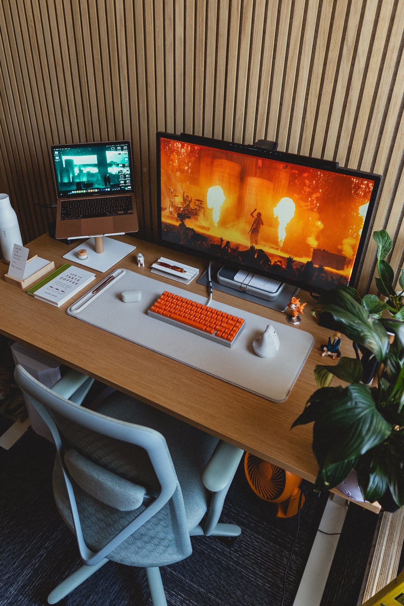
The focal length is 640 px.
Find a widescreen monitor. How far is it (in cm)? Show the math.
Position in the image: (264, 211)
Edges: (158, 180), (364, 238)
Apparent span = √((364 - 158)² + (238 - 180)²) = 214 px
Real span ≈ 70.8 cm
Depth = focal length × real span / apparent span = 640 × 70.8 / 214 = 211.7 cm
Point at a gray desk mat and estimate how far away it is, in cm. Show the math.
Position in the image: (195, 345)
Edges: (80, 298), (298, 372)
Apparent span = √((298 - 80)² + (372 - 298)²) = 230 px
Real span ≈ 74.3 cm
Depth = focal length × real span / apparent span = 640 × 74.3 / 230 = 206.7 cm
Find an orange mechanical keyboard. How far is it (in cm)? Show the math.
Position in the image: (197, 318)
Edges: (152, 304), (239, 332)
Apparent span = √((239 - 152)² + (332 - 304)²) = 91 px
Real span ≈ 30.1 cm
Depth = focal length × real span / apparent span = 640 × 30.1 / 91 = 211.7 cm
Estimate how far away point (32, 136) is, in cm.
273.4
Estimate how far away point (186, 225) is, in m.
2.29
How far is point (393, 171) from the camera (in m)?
2.01
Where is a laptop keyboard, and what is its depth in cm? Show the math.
Position in the image: (96, 207)
Edges: (61, 210), (131, 204)
Apparent span = √((131 - 61)² + (210 - 204)²) = 70 px
Real span ≈ 26.9 cm
Depth = focal length × real span / apparent span = 640 × 26.9 / 70 = 245.9 cm
